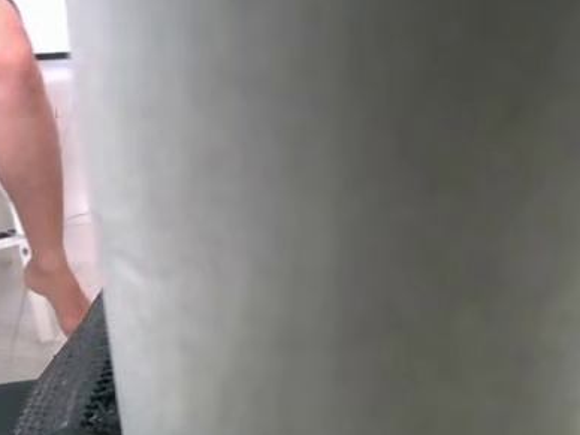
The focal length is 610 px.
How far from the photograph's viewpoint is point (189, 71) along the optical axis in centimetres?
4.6

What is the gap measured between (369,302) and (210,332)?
1.5cm

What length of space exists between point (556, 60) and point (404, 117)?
11mm

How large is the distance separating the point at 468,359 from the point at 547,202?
15 mm

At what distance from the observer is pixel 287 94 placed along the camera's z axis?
1.77 inches

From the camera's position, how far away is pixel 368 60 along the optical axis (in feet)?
0.14

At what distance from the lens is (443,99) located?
45mm

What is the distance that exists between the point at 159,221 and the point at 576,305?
37mm

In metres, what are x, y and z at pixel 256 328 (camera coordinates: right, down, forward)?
(-0.003, 0.010, 0.055)

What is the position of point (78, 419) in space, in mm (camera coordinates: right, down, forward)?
(-22, 21, 64)

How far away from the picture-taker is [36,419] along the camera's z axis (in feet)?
0.21

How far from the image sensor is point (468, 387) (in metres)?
0.06

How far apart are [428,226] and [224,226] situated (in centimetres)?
1.6

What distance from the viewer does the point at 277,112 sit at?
0.150ft

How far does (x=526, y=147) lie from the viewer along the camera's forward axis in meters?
0.05

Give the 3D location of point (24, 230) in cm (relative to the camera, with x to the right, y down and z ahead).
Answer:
(-44.4, 2.3, 98.2)

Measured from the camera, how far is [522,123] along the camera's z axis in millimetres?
46
